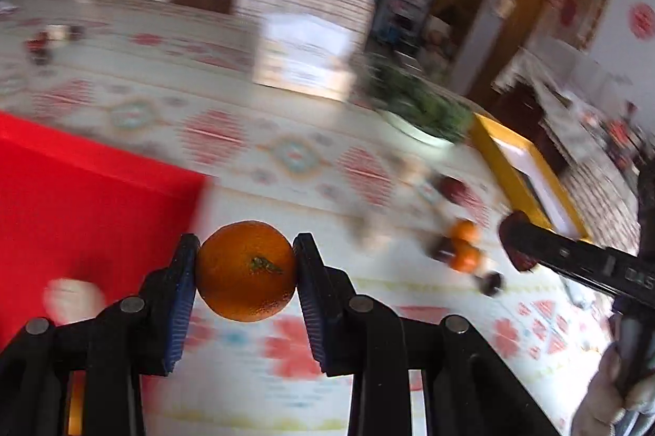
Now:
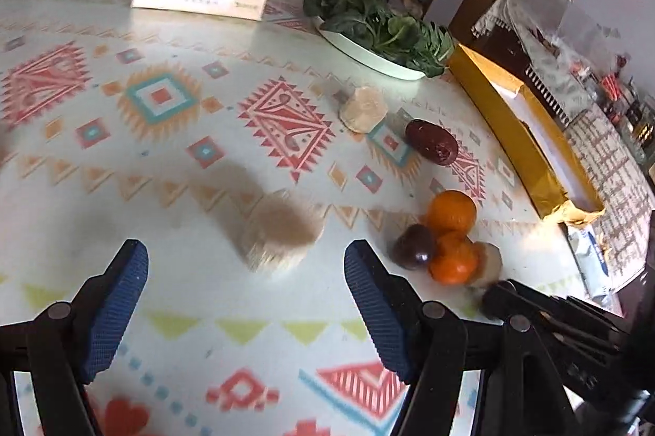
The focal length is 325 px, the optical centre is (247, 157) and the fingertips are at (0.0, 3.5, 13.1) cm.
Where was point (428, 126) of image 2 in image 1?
[451, 180]
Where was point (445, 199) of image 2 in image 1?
[462, 225]
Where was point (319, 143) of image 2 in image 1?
[387, 190]
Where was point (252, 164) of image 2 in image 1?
[354, 201]
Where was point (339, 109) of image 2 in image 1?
[396, 168]
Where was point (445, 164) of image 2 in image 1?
[462, 205]
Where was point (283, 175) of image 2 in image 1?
[371, 207]
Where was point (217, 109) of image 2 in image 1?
[329, 166]
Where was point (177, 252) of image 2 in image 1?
[329, 244]
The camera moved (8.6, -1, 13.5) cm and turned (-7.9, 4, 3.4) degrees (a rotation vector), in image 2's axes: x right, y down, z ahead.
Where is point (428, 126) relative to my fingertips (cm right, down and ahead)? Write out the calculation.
In image 1: (451, 180)
Lens distortion: too large to triangulate
Depth by eye ≈ 24.0 cm
Right of the camera ≈ 15.2 cm
Down from the camera ≈ -2.6 cm
From the fingertips = (right, down, depth) − fingertips = (15.2, -2.6, 24.0) − (0.0, 3.5, 13.1) = (15.2, -6.1, 10.9) cm
Would the fingertips close on that exact spot? no
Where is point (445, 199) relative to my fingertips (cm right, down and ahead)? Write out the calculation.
In image 1: (462, 225)
Lens distortion: too large to triangulate
Depth by eye ≈ 18.4 cm
Right of the camera ≈ 13.1 cm
Down from the camera ≈ 2.7 cm
From the fingertips = (right, down, depth) − fingertips = (13.1, 2.7, 18.4) − (0.0, 3.5, 13.1) = (13.1, -0.8, 5.3) cm
Would the fingertips close on that exact spot? no
